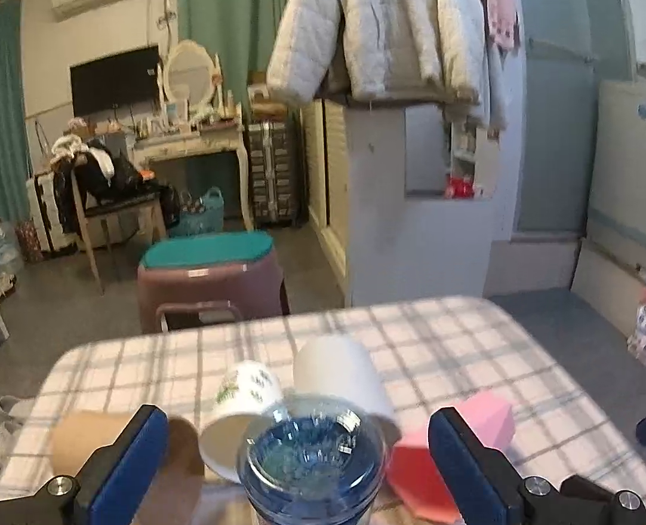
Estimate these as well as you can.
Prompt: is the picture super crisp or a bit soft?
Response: a bit soft and grainy

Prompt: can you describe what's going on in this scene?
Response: a gripper is reaching over a table with a checked cloth, where several cups are lying around a clear bluish container. behind it is a lived-in room with a stool, a cluttered dressing table, a wall-mounted screen and some jackets hanging up.

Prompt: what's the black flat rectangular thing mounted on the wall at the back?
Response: a tv

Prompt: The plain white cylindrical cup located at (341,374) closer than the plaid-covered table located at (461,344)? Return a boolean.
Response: True

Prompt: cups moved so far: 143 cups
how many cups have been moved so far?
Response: 143 cups have been moved so far.

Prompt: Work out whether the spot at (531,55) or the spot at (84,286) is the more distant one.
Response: Between the spot at (531,55) and the spot at (84,286), the more distant from the lens is the spot at (84,286).

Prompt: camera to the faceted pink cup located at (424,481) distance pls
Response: Seen from the camera, the faceted pink cup located at (424,481) lies at a depth of 0.197 m.

